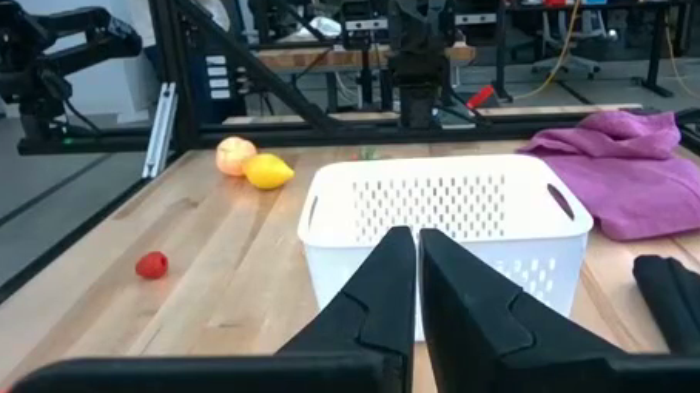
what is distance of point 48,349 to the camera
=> ~38.5 cm
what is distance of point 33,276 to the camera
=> ~48.1 cm
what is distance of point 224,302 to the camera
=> ~41.8 cm
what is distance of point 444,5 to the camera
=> ~53.0 cm
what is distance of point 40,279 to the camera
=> ~47.4 cm
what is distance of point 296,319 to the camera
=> ~39.1 cm
